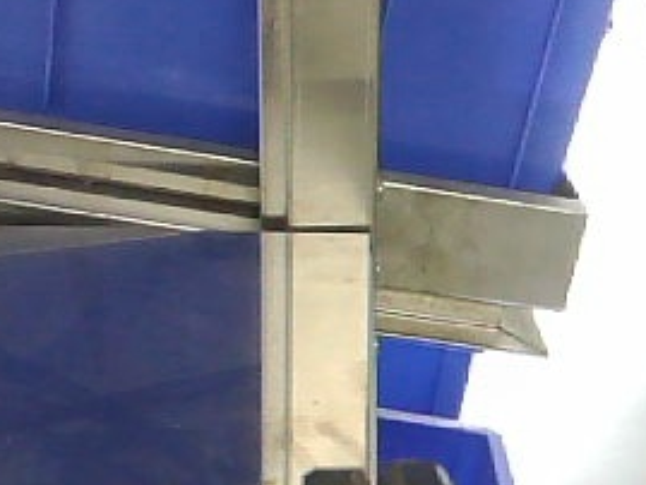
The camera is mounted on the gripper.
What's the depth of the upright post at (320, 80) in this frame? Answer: 0.617 m
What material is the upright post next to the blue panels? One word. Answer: Metal
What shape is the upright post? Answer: Long, straight and flat-faced
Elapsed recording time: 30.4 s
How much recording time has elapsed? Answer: 30.4 seconds
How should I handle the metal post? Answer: Hold it by its flat faces and keep fingers clear of its edges and the gap across it.
